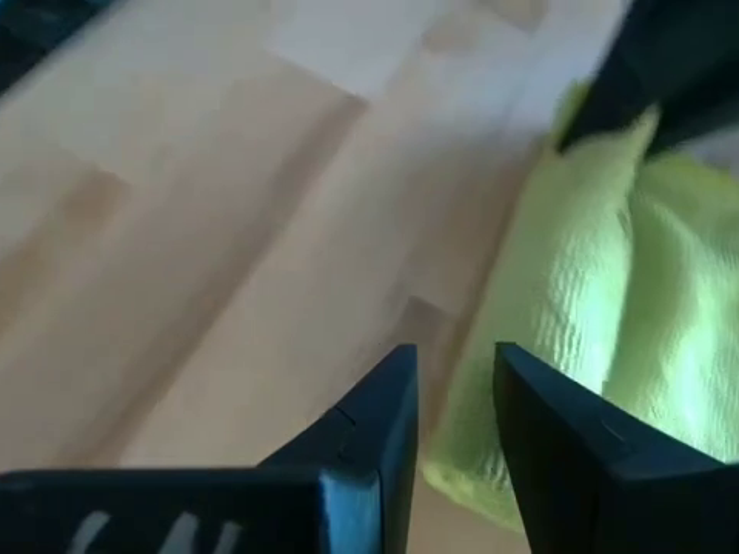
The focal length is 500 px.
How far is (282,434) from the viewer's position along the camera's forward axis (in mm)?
132

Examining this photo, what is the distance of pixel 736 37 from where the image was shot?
0.434 ft

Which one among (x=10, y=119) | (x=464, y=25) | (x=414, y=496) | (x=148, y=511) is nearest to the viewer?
(x=148, y=511)

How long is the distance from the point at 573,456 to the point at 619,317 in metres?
0.101

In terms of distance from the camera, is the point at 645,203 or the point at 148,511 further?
the point at 645,203

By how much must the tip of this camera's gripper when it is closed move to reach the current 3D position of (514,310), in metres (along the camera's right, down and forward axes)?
(0.018, -0.010, 0.022)

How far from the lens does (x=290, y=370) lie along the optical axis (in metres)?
0.139

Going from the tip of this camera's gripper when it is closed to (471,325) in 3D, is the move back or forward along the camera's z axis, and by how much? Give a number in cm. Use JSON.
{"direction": "forward", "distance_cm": 4.1}

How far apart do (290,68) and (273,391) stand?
113mm

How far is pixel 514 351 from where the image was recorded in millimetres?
97

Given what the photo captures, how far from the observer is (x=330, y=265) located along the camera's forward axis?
0.152m

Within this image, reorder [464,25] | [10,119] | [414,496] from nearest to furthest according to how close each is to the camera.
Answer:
[414,496]
[10,119]
[464,25]

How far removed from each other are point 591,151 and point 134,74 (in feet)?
0.495

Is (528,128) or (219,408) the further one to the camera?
(528,128)

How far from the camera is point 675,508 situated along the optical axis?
0.043 m

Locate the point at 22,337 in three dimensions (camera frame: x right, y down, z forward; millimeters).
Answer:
(-89, 16, 136)

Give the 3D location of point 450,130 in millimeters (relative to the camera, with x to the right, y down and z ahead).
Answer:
(29, -53, 177)

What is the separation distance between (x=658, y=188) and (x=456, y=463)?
122mm

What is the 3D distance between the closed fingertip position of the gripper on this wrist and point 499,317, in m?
0.028

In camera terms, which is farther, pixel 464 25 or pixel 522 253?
pixel 464 25

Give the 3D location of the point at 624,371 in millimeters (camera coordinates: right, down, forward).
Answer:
(76, 28, 141)

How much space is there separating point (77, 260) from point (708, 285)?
0.192 metres

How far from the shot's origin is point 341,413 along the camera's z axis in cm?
7.2

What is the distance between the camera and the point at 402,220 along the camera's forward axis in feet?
0.526

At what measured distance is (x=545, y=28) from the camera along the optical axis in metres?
0.202

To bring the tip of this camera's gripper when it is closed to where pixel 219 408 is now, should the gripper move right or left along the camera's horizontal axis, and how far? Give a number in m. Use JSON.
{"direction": "left", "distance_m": 0.059}

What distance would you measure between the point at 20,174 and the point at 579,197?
16.4cm
